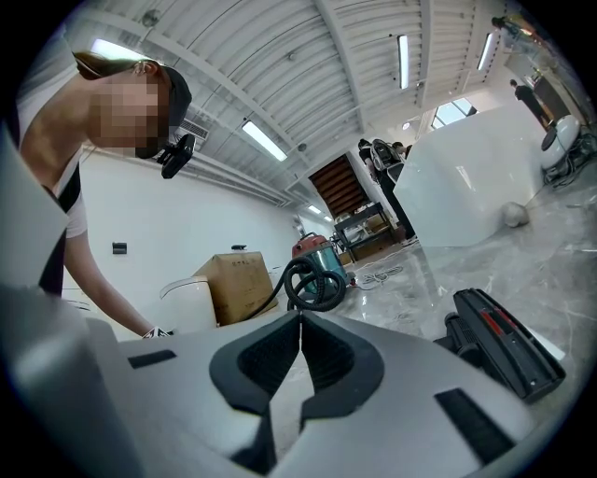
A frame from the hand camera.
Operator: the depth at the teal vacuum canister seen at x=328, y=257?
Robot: Its depth is about 0.9 metres.
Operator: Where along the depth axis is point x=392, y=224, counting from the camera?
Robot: 2.5 metres.
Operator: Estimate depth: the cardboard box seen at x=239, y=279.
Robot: Depth: 1.2 metres.
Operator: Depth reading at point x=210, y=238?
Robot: 2.0 metres from the camera.
